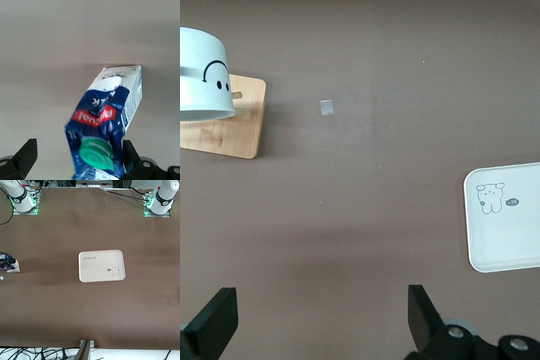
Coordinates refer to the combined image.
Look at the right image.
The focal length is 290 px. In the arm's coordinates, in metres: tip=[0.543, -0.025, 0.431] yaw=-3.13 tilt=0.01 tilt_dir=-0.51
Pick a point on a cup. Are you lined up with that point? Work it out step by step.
Cup: at (187, 75)
Going straight down, the gripper lands at: (339, 195)
Offset right in the picture ≈ -0.148 m
Offset up in the picture ≈ 0.166 m
Picture right, in the arm's axes = (cos(yaw), sin(yaw)) = (cos(-3.13), sin(-3.13)) = (-1.000, -0.012)
Picture up, in the arm's axes = (-sin(yaw), cos(yaw)) = (0.012, -1.000)
Move = offset right * picture right + offset up * picture up = -0.148 * (-1.000, -0.012) + 0.166 * (0.012, -1.000) = (0.150, -0.164) m
Target = tip + move = (0.543, -0.025) + (0.150, -0.164) = (0.693, -0.189) m
Length of the move = sqrt(0.150^2 + (-0.164)^2) = 0.222 m
Lined up (within 0.02 m)? 0.222 >= 0.02, so no
